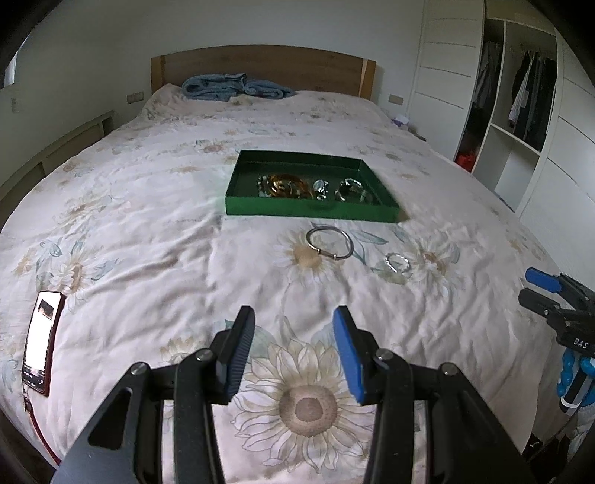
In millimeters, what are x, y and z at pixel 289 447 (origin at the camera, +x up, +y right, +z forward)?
(-166, -5, 140)

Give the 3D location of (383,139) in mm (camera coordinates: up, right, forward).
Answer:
(490, 390, 870)

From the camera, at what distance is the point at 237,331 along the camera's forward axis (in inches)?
3.69

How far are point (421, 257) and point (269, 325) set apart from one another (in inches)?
10.02

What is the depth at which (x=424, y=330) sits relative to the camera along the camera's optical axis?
0.23m

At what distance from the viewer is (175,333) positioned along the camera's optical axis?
205 mm

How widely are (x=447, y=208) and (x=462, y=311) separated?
312mm

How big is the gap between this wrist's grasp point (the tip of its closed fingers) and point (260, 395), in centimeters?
10.8

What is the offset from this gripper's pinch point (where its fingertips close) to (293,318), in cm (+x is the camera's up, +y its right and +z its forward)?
(-3.7, -0.1, 10.5)

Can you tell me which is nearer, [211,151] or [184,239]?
[184,239]

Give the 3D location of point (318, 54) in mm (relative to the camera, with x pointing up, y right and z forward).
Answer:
(1554, 190, 1321)

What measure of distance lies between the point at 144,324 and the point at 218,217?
0.653ft

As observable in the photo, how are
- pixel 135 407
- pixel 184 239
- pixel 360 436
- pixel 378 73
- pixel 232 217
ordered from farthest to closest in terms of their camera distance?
pixel 378 73
pixel 232 217
pixel 184 239
pixel 360 436
pixel 135 407

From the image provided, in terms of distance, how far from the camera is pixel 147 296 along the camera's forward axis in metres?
0.23

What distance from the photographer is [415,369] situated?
0.227 ft

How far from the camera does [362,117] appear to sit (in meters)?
1.23

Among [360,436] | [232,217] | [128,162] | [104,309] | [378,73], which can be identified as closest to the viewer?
[360,436]

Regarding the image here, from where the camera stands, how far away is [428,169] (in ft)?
2.15

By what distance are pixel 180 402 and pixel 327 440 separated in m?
0.16

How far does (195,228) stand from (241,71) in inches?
66.96

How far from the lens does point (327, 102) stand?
4.180ft

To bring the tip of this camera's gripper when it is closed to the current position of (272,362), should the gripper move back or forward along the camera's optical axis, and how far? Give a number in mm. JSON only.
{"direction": "forward", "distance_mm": 68}

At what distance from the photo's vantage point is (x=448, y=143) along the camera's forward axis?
1.41m

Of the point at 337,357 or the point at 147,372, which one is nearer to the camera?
the point at 147,372

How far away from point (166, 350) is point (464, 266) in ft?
1.48

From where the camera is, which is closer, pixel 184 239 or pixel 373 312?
pixel 373 312

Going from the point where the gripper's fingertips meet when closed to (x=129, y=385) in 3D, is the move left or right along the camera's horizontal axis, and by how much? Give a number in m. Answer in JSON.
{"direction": "left", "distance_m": 0.056}
